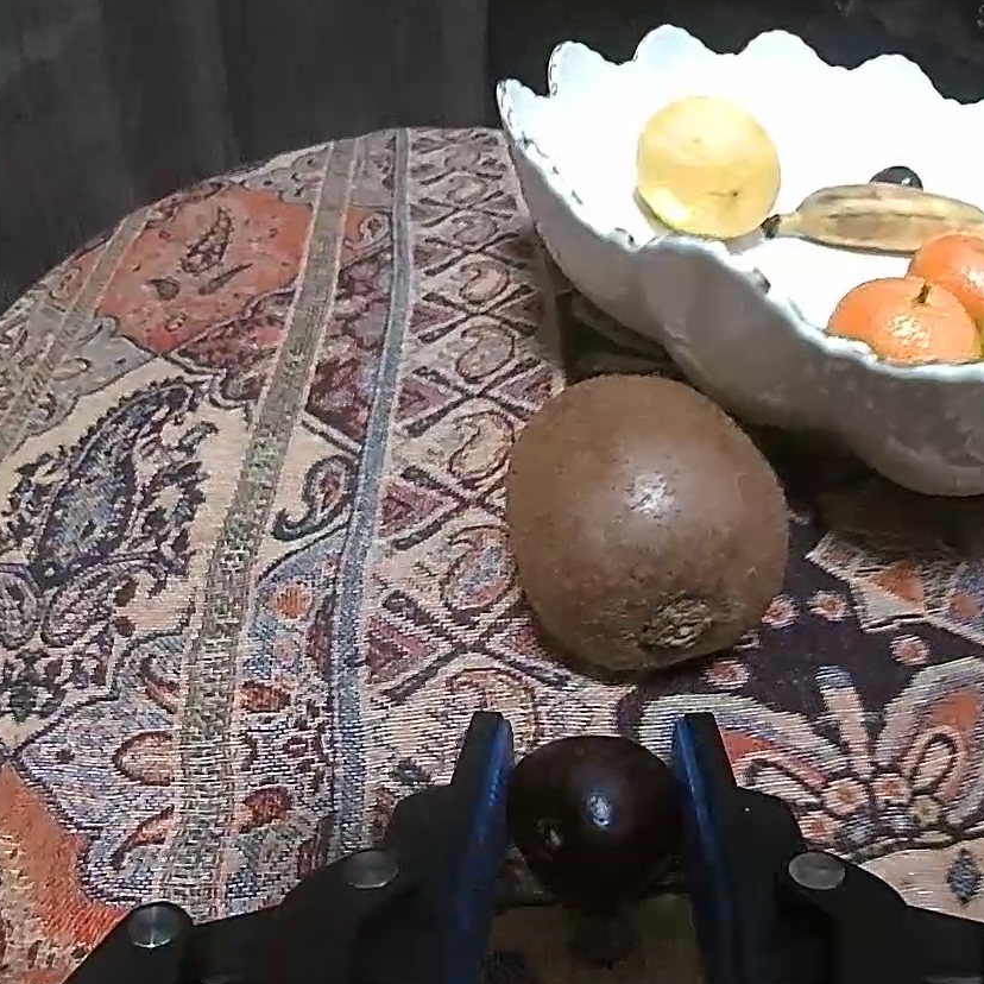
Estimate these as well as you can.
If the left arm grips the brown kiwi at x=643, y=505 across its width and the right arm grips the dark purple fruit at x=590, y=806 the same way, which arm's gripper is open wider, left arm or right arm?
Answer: Left arm
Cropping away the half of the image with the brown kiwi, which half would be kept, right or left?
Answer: Left
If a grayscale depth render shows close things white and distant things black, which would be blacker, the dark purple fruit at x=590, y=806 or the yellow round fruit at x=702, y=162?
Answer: The yellow round fruit
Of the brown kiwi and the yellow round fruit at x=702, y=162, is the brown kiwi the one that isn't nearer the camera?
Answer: No
